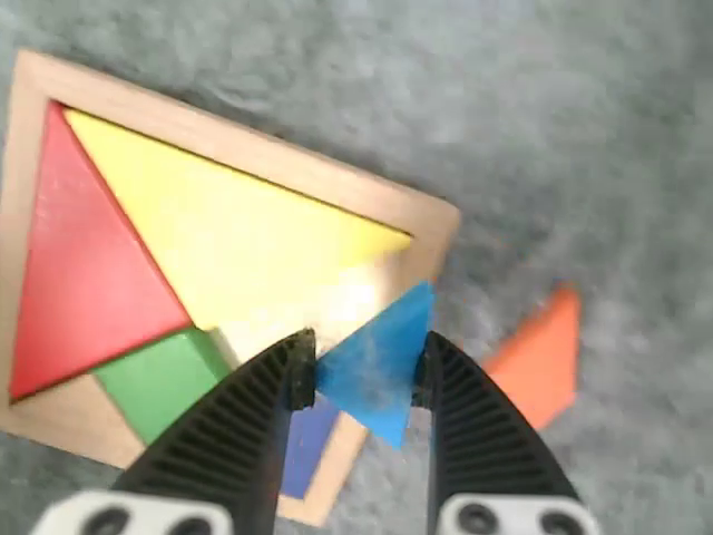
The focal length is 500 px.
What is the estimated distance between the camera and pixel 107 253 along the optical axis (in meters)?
0.144

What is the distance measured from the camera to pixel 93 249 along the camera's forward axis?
144 millimetres

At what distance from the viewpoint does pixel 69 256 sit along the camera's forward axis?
0.476ft

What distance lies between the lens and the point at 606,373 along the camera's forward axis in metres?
0.162

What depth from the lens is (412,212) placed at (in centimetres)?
14.0

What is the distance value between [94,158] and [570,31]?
13.2 centimetres

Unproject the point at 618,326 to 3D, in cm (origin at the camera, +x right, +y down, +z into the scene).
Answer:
(7.8, 1.8, 15.6)

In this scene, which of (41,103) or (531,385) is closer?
(41,103)

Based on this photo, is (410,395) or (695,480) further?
(695,480)

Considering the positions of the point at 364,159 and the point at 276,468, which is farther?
the point at 364,159

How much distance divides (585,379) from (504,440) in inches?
3.37

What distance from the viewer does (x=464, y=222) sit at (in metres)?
0.149

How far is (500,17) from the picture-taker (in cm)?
13.2

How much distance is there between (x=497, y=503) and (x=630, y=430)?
0.390ft

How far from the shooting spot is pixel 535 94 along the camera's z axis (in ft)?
0.451

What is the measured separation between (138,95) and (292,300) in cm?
7.1

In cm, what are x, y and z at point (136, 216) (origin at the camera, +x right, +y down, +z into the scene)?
(-6.5, -1.4, 14.1)

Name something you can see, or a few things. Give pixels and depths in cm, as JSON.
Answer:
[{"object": "orange parallelogram", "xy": [535, 354], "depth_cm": 15.2}, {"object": "blue triangle", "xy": [379, 369], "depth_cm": 11.6}]
